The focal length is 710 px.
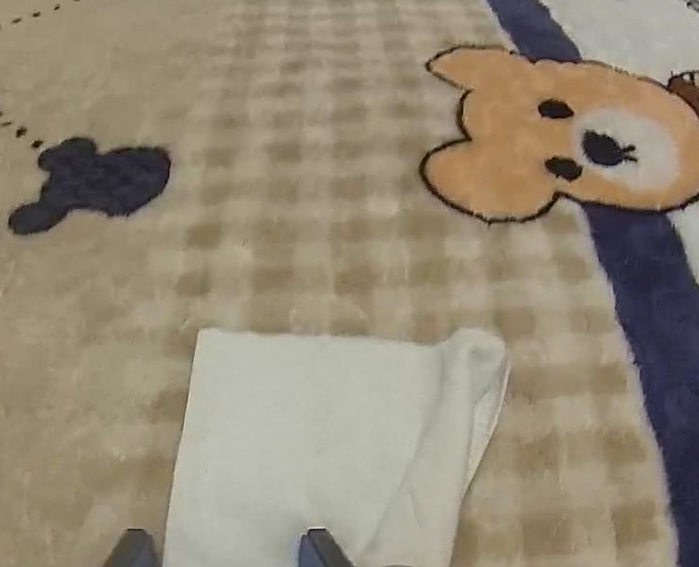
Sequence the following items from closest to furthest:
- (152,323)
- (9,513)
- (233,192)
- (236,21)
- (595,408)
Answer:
(9,513) → (595,408) → (152,323) → (233,192) → (236,21)

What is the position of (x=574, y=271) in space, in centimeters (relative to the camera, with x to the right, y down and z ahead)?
(7.2, -0.5, 21.8)

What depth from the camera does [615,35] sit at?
0.35 m

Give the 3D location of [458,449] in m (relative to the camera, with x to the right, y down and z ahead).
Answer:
(0.028, 0.041, 0.173)

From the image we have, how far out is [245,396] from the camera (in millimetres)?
184

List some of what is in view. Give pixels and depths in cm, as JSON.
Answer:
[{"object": "beige blanket", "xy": [45, 301], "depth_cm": 20.9}]

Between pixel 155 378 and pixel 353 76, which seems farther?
pixel 353 76

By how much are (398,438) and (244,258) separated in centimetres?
7.9

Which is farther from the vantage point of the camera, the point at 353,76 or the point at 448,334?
the point at 353,76

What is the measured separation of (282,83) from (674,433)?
212 mm

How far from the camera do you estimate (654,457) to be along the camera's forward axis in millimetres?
171

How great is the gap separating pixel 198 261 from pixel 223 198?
0.03 m

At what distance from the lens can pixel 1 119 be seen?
0.955 ft

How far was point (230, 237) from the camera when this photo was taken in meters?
0.23

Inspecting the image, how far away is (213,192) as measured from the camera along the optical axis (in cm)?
24.6

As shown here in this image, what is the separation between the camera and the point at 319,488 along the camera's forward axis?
16.6cm

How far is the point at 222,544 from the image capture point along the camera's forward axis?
6.07 inches

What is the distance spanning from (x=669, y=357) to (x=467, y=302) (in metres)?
0.06
